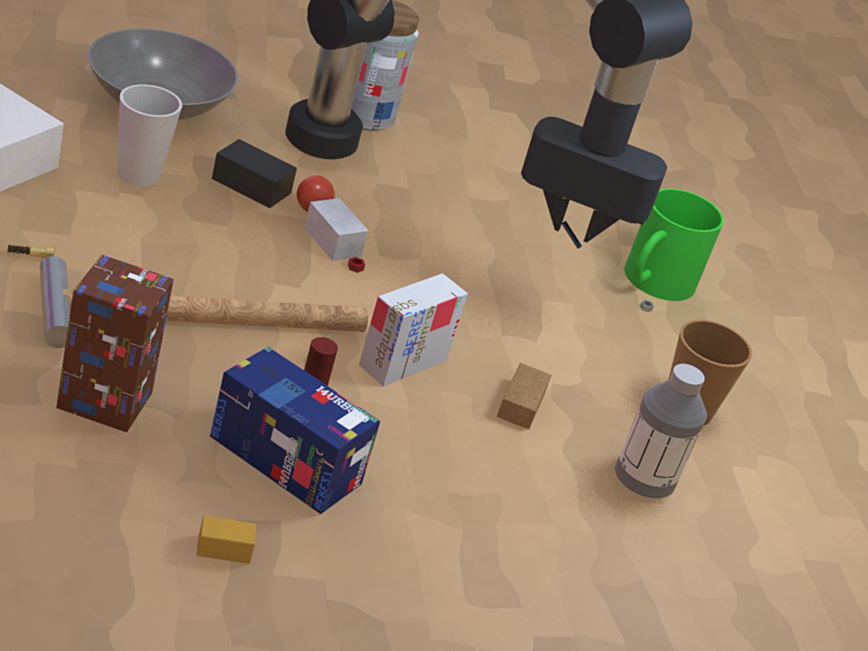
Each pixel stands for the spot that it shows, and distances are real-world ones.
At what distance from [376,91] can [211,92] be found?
0.20 meters

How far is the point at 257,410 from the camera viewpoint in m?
1.44

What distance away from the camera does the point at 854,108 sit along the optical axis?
242.2cm

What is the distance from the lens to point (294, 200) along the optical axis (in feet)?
6.05

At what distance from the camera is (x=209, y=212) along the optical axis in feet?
5.85

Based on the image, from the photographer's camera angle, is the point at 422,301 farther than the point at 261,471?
Yes

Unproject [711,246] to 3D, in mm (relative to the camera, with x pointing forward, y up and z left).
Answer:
(1844, 89, -310)

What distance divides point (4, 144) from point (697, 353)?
0.73 m

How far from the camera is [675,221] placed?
1.91m

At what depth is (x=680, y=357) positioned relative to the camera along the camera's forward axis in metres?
1.65

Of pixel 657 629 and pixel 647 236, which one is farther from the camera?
pixel 647 236

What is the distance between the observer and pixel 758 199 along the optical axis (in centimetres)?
212.0

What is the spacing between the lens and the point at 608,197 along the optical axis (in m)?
1.65

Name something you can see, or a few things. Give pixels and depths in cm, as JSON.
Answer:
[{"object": "block", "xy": [335, 229], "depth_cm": 175.5}, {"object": "box", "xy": [412, 329], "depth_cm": 158.9}]

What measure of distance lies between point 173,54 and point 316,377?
2.022ft

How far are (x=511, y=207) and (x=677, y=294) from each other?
0.23m

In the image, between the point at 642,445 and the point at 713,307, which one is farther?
the point at 713,307

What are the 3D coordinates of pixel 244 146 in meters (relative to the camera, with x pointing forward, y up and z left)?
(1.845, 0.201, 0.212)
